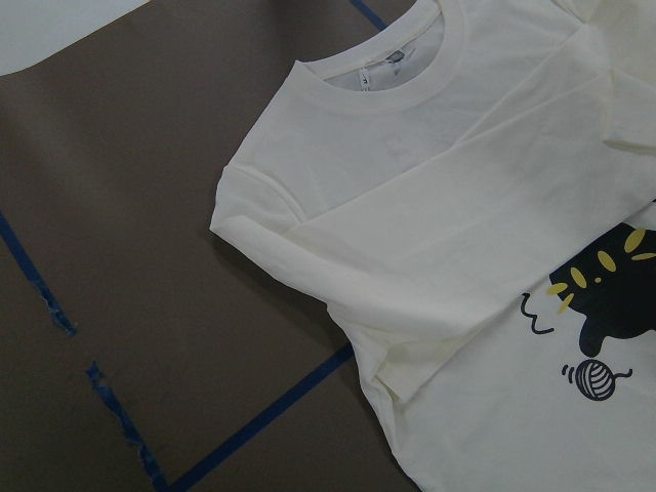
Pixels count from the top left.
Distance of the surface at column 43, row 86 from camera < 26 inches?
Yes
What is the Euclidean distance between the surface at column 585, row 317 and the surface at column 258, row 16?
Around 16.3 inches
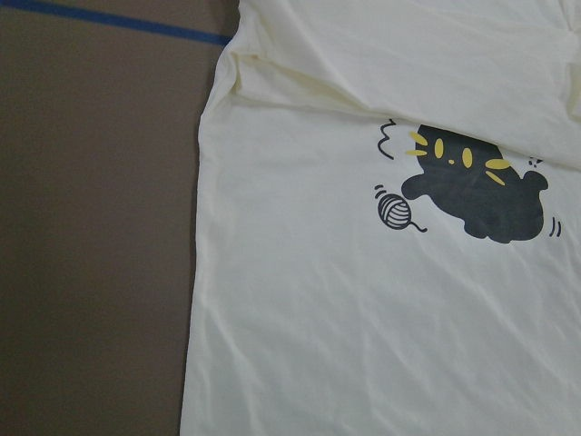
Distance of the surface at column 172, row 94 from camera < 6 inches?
No
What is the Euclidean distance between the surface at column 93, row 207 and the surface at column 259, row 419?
Around 6.7 inches
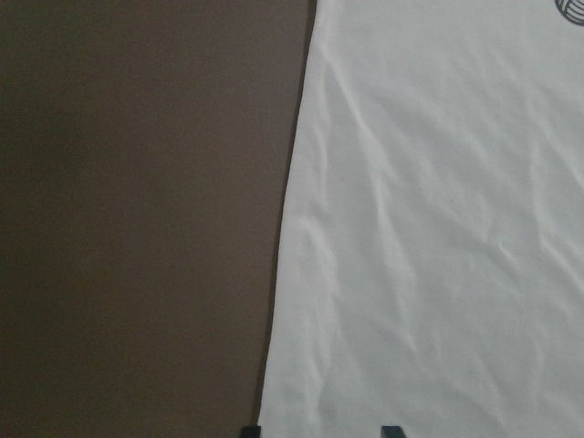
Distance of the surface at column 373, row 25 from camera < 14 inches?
Yes
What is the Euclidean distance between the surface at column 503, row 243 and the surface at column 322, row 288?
Around 3.7 inches
